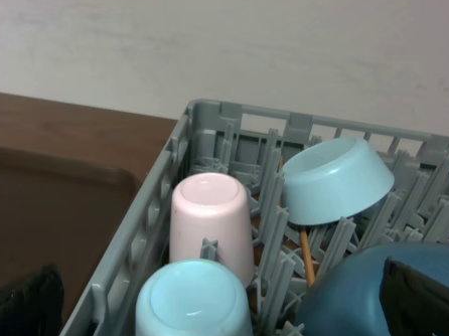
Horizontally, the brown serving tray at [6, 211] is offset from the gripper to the left.
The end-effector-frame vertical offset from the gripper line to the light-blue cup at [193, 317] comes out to 6 centimetres down.
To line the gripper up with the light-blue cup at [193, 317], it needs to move 1 centimetre left.
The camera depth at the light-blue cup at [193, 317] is 15 centimetres.
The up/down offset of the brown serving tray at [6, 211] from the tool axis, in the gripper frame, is 12 centimetres down.
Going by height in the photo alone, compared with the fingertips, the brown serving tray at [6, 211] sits higher.
